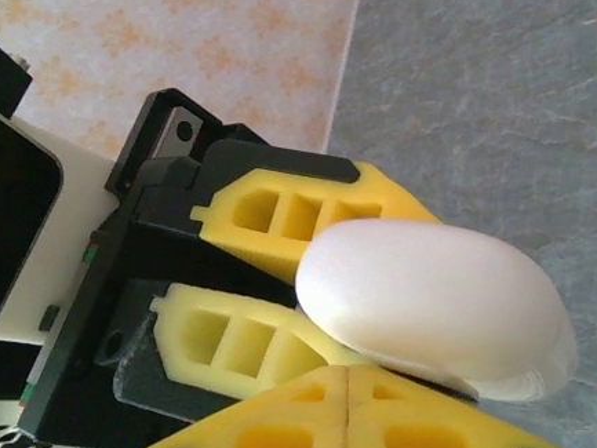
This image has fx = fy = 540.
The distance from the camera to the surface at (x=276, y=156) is 0.128m.
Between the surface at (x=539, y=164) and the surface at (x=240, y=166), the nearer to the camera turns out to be the surface at (x=240, y=166).
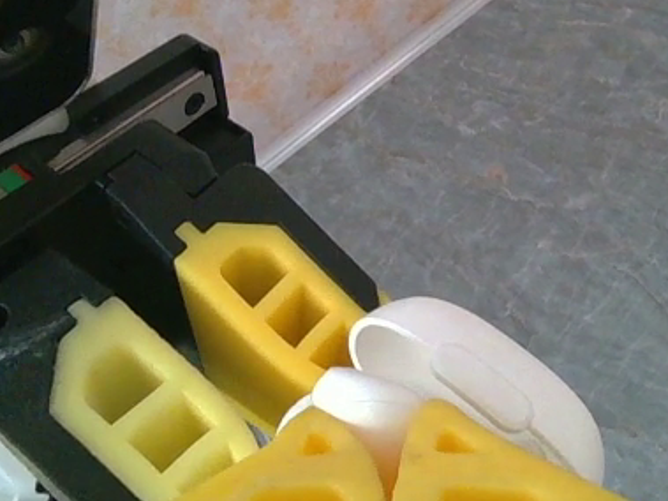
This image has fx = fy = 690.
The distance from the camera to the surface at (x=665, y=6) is 0.567m.
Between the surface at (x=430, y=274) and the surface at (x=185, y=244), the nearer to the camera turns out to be the surface at (x=185, y=244).
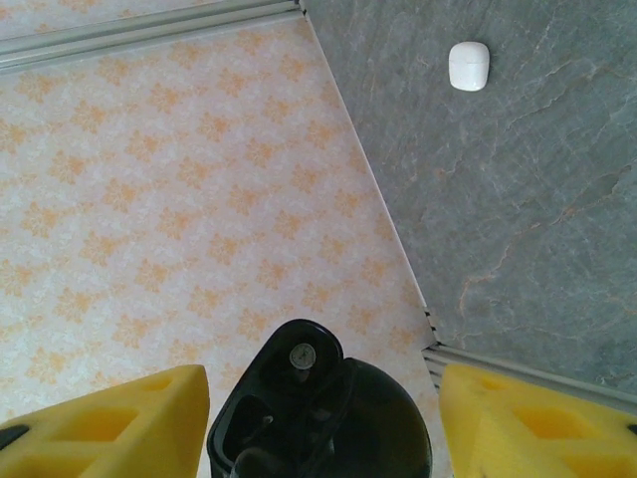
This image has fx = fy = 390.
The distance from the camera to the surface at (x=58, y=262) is 0.608m.
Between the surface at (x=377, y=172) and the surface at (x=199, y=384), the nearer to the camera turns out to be the surface at (x=199, y=384).
